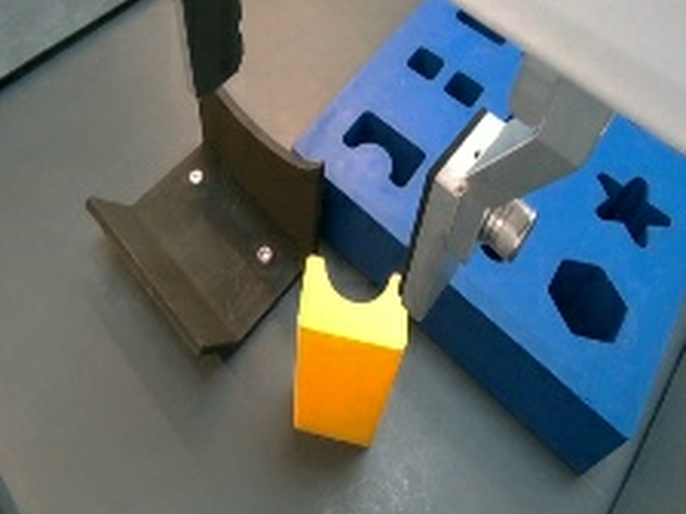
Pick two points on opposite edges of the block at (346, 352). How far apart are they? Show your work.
Physical span ≈ 4.5 cm
Edges: (299, 345), (399, 361)
Apparent span = √((399 - 299)² + (361 - 345)²) = 101 px
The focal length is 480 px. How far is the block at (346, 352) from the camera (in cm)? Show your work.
Distance from the camera = focal length × physical span / apparent span = 480 × 4.5 / 101 = 21.4 cm
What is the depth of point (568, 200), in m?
0.30
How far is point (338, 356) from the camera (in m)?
0.22
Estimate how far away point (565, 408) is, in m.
0.26
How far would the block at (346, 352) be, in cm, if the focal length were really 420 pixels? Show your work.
Distance from the camera = focal length × physical span / apparent span = 420 × 4.5 / 101 = 18.7 cm
